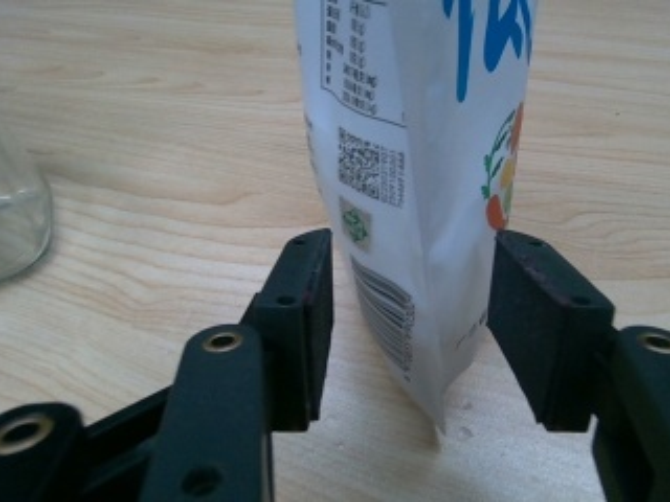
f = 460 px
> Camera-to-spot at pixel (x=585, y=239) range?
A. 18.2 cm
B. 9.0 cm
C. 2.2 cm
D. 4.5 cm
A.
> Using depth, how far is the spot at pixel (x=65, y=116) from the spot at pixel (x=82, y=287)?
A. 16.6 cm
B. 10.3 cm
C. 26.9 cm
A.
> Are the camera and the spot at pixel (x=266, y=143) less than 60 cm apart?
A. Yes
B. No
A.
